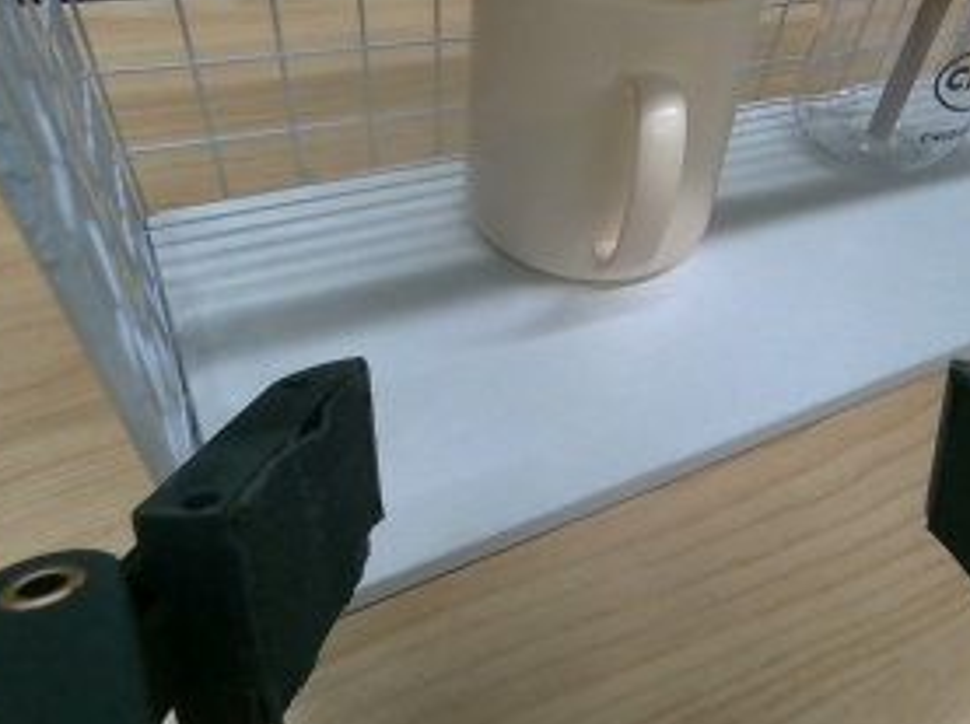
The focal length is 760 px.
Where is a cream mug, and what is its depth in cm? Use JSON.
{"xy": [618, 19], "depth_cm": 18.2}
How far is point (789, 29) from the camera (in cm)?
44.4
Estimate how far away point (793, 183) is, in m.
0.30
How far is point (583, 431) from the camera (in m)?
0.21
